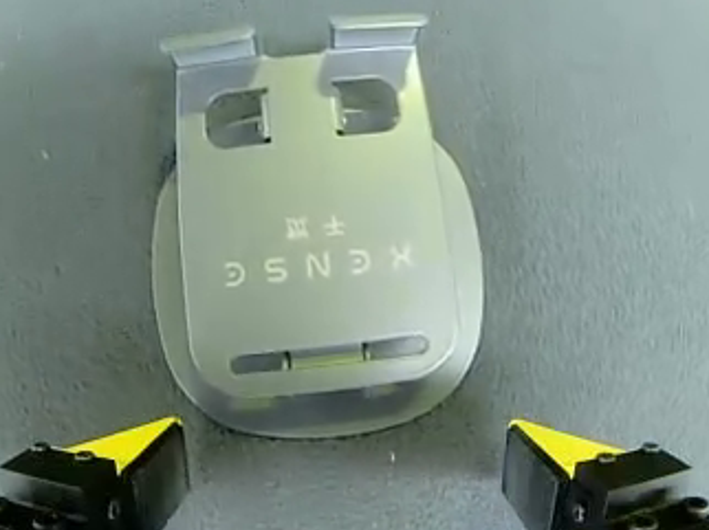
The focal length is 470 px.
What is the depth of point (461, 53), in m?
0.123
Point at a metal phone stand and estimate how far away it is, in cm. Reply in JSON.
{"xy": [315, 238], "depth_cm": 9.8}
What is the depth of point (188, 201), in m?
0.097
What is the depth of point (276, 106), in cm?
10.0
